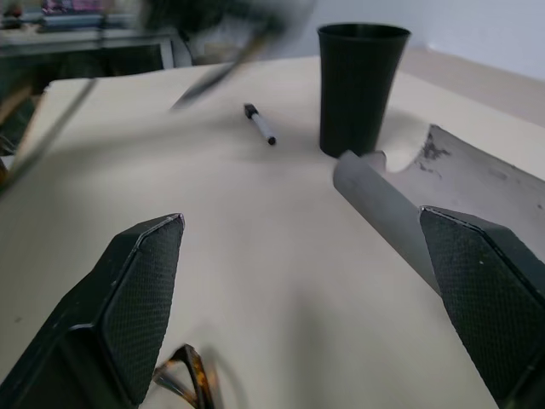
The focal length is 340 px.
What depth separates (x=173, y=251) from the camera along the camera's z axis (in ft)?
0.296

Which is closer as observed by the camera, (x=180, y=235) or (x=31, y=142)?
(x=180, y=235)

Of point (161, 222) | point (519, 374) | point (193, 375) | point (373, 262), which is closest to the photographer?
point (519, 374)

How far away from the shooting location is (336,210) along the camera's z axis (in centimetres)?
27.3

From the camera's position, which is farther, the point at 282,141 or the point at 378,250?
the point at 282,141

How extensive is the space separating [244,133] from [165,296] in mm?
320

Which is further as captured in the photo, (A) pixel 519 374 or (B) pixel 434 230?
(B) pixel 434 230

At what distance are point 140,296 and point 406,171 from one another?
11.69 inches

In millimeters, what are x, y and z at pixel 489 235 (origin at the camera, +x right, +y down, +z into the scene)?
(48, 7, 72)

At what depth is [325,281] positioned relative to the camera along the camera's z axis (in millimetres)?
208

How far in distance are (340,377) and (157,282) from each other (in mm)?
119

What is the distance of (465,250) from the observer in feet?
0.258

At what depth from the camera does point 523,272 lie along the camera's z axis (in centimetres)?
6.2

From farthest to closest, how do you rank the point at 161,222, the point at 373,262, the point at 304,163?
the point at 304,163 > the point at 373,262 > the point at 161,222

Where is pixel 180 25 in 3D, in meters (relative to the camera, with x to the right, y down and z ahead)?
(-0.060, -0.120, 0.226)

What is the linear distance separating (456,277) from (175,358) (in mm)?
137

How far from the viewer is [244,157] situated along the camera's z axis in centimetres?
34.5

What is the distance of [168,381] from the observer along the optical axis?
0.159 metres

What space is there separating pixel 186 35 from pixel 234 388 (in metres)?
0.220

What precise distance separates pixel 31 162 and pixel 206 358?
0.980 feet

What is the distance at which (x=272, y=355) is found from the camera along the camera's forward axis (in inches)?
6.69

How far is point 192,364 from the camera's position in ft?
0.519

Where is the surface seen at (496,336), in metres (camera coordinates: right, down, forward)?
(0.046, 0.027, 0.067)
